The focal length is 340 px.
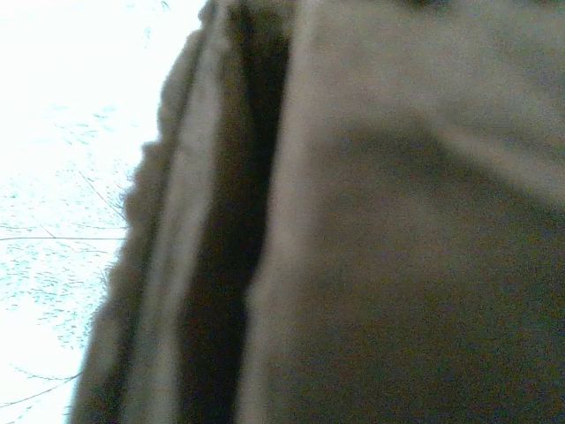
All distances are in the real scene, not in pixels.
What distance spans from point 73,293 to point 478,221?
0.225 metres

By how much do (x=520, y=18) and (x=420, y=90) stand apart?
0.090 m

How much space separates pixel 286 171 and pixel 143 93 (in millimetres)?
96

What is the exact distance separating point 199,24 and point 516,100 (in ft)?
0.679

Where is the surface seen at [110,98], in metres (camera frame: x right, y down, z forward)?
(-0.103, -0.067, 0.201)

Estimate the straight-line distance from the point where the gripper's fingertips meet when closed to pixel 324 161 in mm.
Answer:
129

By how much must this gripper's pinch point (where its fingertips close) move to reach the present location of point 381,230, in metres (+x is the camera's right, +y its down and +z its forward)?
(0.052, -0.025, 0.099)

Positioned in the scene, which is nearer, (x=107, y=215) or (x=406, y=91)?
(x=107, y=215)

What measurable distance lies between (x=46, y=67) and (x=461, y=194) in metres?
0.258

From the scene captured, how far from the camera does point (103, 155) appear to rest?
0.637 ft

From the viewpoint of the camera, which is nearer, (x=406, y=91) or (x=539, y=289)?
(x=539, y=289)

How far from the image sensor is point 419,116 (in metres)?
0.216

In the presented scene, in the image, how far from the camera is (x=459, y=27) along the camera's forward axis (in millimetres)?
235

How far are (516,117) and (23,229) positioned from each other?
29.8cm

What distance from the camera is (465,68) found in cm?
22.7

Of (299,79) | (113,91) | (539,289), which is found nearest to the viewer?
(539,289)

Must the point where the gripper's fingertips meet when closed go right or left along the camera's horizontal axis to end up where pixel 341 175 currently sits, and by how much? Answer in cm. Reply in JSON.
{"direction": "right", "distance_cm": 3.1}

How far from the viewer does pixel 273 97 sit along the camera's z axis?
0.730 feet

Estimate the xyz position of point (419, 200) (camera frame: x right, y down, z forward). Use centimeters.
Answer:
(7.8, -0.7, 20.0)

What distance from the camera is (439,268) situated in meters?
0.184

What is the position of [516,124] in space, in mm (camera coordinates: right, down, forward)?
(144, -55, 213)

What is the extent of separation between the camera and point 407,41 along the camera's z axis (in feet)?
0.766

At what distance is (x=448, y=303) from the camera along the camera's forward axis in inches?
6.97

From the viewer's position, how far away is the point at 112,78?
0.667ft

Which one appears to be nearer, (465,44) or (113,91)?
(113,91)

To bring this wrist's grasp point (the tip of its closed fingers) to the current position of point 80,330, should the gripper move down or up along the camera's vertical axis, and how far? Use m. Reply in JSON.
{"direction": "down", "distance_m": 0.027}

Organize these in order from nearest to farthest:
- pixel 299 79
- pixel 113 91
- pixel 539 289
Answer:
pixel 539 289, pixel 113 91, pixel 299 79
